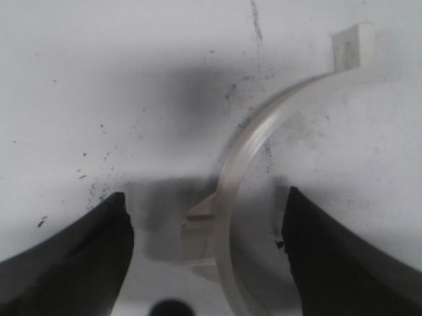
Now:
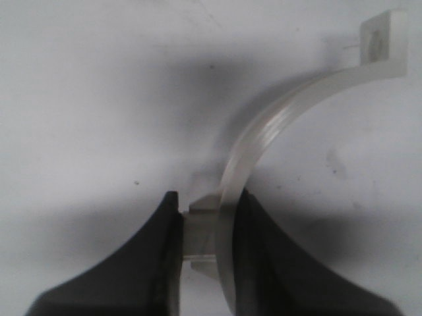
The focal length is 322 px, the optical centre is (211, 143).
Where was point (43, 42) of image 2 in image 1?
out of view
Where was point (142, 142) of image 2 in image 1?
out of view
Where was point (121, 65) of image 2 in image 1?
out of view
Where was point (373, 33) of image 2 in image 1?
moved
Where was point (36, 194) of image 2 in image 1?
out of view
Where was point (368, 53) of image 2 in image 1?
moved
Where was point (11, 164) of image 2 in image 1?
out of view
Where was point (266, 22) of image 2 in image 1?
out of view
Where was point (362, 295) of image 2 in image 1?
on the gripper
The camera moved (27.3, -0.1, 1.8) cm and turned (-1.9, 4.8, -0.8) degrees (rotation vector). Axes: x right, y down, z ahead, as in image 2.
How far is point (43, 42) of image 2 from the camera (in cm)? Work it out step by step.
Match in image 1: out of view, so can't triangulate
Depth ≈ 13.7 cm
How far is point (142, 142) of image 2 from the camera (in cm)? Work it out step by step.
Match in image 1: out of view, so can't triangulate
Depth ≈ 14.5 cm
